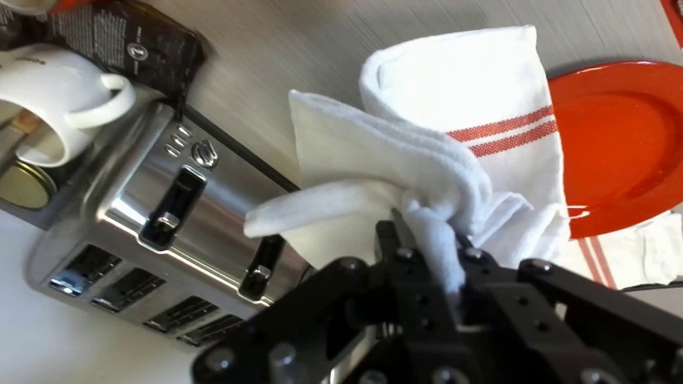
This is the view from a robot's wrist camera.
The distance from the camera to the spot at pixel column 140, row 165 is 40 cm.
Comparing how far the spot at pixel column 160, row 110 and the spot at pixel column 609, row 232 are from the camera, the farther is the spot at pixel column 609, row 232.
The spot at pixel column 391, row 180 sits 17 cm from the camera.
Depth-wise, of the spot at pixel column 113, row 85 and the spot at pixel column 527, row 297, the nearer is the spot at pixel column 527, row 297.
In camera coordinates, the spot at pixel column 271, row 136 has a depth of 49 cm.
